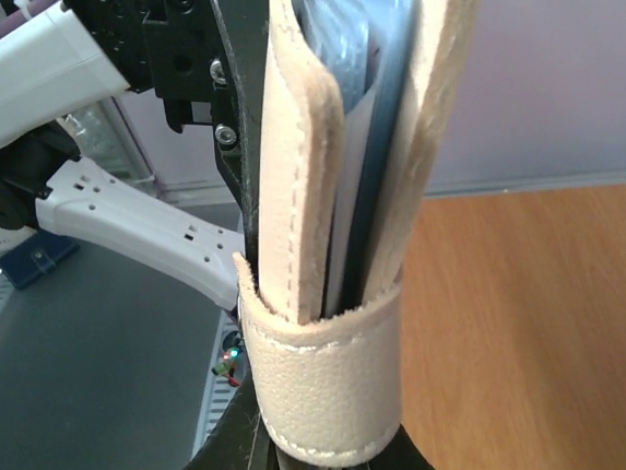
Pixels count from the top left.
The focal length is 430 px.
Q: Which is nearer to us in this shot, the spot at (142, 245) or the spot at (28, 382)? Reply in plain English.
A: Measured from the camera, the closer of the spot at (142, 245) and the spot at (28, 382) is the spot at (142, 245).
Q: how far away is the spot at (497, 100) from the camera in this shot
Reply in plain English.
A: From the look of it, the spot at (497, 100) is 609mm from the camera.
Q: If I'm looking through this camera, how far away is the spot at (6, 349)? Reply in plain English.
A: Looking through the camera, the spot at (6, 349) is about 562mm away.
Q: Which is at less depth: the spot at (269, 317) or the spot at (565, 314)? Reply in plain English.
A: Of the spot at (269, 317) and the spot at (565, 314), the one in front from the camera's view is the spot at (269, 317).
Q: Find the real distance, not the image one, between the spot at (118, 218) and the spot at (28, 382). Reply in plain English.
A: Straight-line distance, the spot at (118, 218) to the spot at (28, 382): 311mm.
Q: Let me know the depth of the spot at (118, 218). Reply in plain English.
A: From the look of it, the spot at (118, 218) is 373mm from the camera.
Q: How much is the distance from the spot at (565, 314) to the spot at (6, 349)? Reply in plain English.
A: Measured in 3D, the distance from the spot at (565, 314) to the spot at (6, 349) is 708mm.
